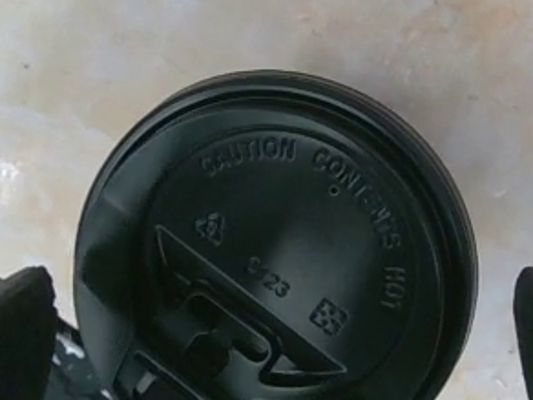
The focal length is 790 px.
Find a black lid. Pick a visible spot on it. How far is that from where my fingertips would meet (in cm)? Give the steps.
Where the fingertips would meet: at (284, 282), depth: about 14.9 cm
Black lid: at (274, 251), depth: about 16.5 cm
Ahead = object depth - fingertip depth = 16.5 - 14.9 = 1.6 cm
Right of the fingertips: about -0.2 cm
Down from the fingertips: about -0.4 cm
Total distance = sqrt(ahead^2 + right^2 + down^2) = sqrt(1.6^2 + (-0.2)^2 + (-0.4)^2) = 1.7 cm
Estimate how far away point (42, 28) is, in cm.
29.3
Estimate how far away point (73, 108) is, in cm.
29.4
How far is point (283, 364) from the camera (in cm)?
16.8
